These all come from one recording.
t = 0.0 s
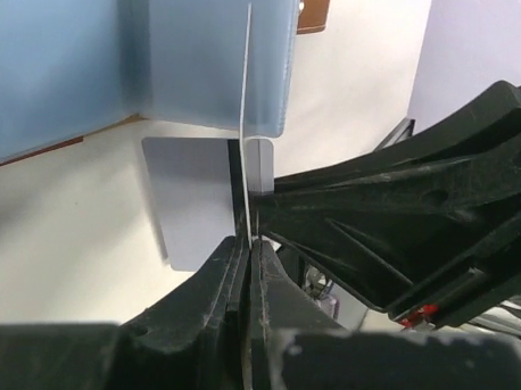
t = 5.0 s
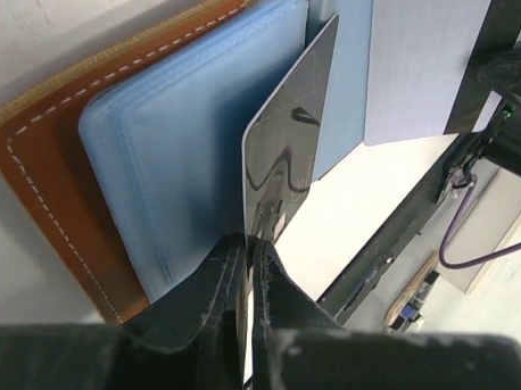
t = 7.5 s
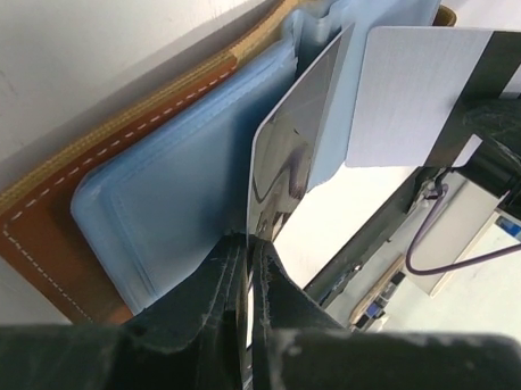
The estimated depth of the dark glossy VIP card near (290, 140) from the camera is 13.4 centimetres.
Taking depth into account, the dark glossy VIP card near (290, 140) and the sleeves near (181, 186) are 4.3 centimetres apart.
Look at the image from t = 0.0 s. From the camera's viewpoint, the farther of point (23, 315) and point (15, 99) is point (23, 315).
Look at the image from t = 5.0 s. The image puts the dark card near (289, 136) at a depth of 13.3 centimetres.
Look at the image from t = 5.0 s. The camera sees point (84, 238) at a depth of 10.2 centimetres.
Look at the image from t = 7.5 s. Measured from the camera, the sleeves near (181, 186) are 10.5 centimetres away.
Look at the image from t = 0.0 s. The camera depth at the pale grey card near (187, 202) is 19.9 centimetres.
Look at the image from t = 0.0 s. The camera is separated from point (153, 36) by 16.0 centimetres.
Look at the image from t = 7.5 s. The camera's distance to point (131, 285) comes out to 11.5 centimetres.
